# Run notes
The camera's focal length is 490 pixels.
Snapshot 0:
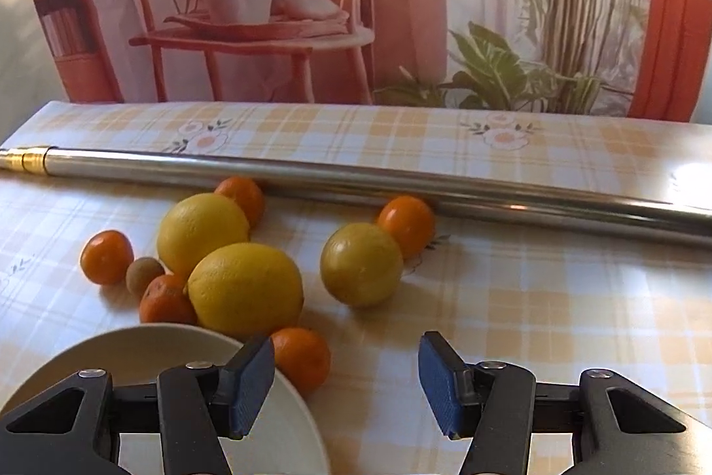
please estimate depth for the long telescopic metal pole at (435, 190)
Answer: 12.5 in.
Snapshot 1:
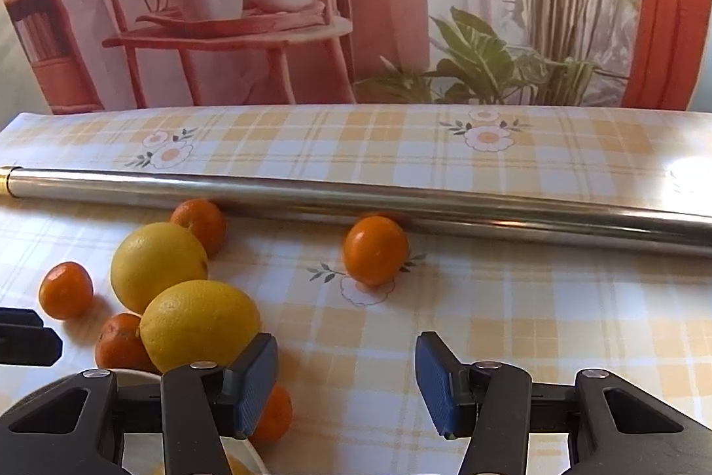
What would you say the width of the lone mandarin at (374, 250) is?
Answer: 1.5 in.
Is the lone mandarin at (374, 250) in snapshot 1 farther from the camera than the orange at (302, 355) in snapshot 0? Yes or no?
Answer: Yes.
